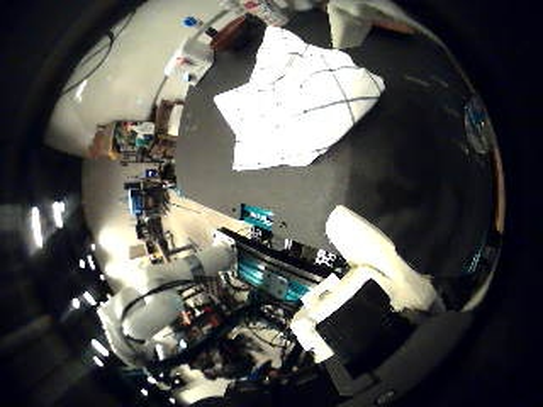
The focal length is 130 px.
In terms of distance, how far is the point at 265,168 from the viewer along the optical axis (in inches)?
9.91

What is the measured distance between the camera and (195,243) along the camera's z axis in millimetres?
2247

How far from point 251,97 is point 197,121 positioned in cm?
32.4

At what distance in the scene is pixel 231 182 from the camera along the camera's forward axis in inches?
12.27

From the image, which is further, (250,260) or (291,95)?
(250,260)

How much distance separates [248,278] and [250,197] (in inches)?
13.10

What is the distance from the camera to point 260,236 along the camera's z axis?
45.0cm

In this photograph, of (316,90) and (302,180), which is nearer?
(316,90)

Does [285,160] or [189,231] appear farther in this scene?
[189,231]

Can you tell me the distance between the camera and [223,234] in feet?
1.49

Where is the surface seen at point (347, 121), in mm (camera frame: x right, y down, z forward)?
(97, -101, 131)

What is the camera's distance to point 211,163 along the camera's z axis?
36.1 cm

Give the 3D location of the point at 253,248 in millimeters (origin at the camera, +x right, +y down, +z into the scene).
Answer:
(-54, 154, 398)

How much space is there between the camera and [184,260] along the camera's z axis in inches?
13.03

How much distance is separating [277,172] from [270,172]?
0.049ft

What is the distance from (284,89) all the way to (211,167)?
11.47 inches

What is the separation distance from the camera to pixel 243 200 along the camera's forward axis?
11.54 inches

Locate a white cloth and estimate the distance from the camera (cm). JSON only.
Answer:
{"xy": [297, 102], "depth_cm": 15.6}
